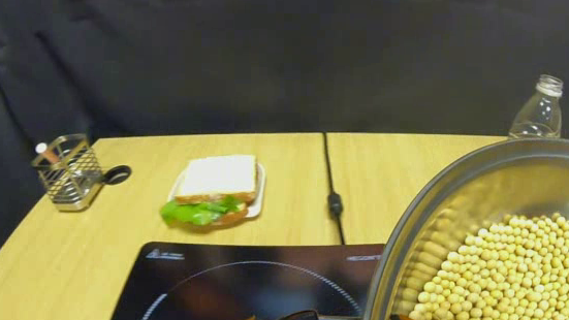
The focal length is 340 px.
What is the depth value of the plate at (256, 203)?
The plate at (256, 203) is at a depth of 14.0 inches.
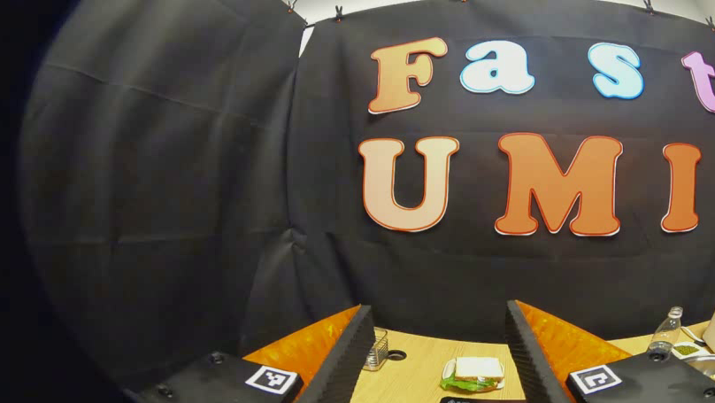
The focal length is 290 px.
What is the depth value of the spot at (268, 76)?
The spot at (268, 76) is at a depth of 37.0 inches.
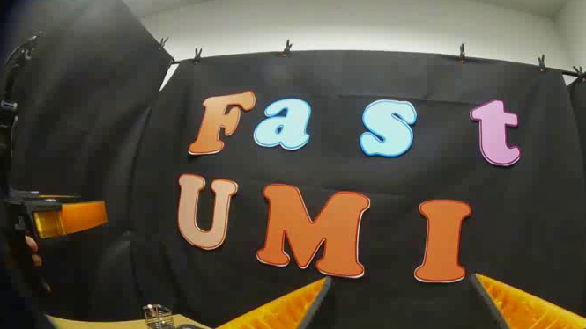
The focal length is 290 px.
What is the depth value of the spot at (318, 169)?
The spot at (318, 169) is at a depth of 27.7 inches.
